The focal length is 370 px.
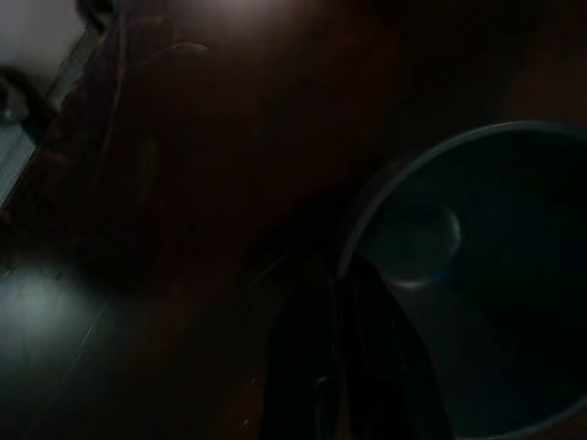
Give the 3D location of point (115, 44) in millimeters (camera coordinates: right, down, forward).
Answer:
(-58, -57, 122)

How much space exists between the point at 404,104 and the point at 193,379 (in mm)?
144

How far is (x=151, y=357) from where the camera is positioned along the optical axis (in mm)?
154

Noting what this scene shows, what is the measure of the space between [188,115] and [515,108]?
4.99 inches

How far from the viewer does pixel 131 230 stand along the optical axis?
0.465 feet

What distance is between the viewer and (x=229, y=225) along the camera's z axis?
148 mm

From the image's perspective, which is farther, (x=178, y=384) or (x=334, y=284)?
(x=178, y=384)

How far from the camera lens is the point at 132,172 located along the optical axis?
0.136 metres

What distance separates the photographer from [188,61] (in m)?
0.131

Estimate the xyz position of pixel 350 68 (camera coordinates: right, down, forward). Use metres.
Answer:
(0.023, -0.057, 0.142)

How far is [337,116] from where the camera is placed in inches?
5.73

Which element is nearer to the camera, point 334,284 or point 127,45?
point 334,284

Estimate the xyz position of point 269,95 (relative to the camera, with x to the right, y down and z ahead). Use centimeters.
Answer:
(-0.8, -4.6, 13.9)

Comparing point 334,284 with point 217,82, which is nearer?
point 334,284

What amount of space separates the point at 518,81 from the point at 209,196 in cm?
13.1

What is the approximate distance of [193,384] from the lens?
0.159 m

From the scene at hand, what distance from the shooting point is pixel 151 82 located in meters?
0.129

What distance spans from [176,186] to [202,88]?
0.038 meters

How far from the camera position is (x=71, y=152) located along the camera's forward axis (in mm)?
127
